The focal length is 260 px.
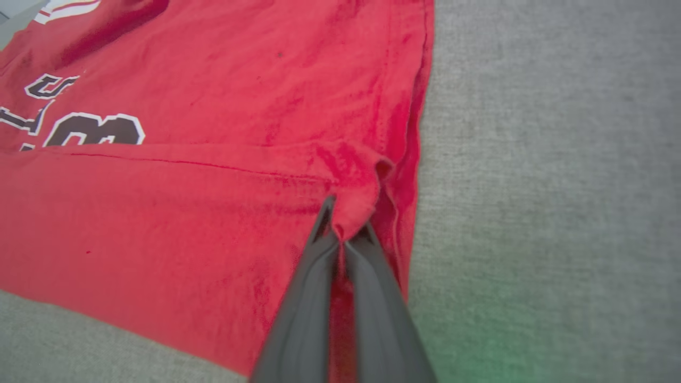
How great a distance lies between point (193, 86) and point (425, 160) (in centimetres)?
13.0

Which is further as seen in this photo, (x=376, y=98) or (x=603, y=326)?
(x=376, y=98)

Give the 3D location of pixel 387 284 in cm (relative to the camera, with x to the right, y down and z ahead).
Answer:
(1.2, 2.5, 6.7)

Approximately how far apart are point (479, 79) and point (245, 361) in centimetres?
14.2

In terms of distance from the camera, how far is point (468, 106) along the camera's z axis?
0.104 meters

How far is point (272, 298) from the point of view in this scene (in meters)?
0.093

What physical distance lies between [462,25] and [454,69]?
0.092 ft

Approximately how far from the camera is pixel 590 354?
7.1 cm

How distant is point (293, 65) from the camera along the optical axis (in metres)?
0.130

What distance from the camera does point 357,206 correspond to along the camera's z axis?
89 millimetres

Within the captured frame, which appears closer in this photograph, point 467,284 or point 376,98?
point 467,284

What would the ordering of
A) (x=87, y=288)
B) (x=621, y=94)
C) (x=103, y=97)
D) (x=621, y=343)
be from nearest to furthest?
(x=621, y=343)
(x=621, y=94)
(x=87, y=288)
(x=103, y=97)

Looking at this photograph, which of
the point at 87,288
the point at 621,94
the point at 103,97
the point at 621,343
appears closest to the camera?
the point at 621,343

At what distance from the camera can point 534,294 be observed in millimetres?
78

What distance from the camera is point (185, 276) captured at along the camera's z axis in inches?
4.11

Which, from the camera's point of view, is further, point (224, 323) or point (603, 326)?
point (224, 323)

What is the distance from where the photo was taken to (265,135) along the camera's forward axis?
11.9 cm

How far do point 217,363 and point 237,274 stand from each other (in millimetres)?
32

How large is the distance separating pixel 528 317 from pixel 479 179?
46 millimetres

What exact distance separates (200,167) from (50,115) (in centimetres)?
14.3

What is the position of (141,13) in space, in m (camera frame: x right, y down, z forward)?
(-0.144, -0.127, 0.184)

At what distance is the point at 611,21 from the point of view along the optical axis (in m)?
0.107

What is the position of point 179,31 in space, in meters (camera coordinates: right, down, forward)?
(-0.102, -0.100, 0.163)
